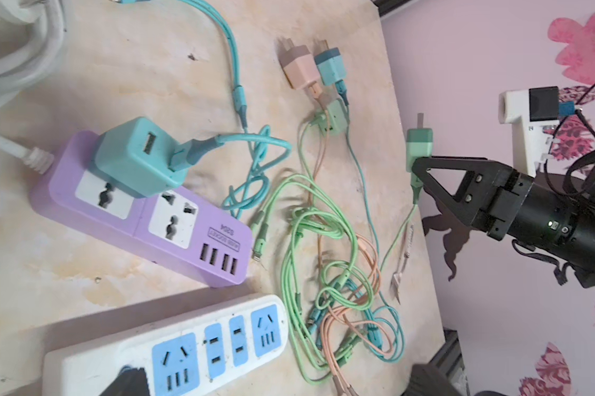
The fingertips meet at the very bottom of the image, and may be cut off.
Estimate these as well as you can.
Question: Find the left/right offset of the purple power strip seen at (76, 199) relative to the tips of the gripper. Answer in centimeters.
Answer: Left by 11.5 cm

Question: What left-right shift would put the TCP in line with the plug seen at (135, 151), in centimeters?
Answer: Left by 7.4 cm

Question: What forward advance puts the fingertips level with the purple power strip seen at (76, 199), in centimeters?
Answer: 12.2 cm

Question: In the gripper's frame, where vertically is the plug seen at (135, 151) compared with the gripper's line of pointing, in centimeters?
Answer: Up by 1.9 cm

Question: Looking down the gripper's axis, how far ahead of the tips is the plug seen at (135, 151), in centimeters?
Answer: 11.8 cm

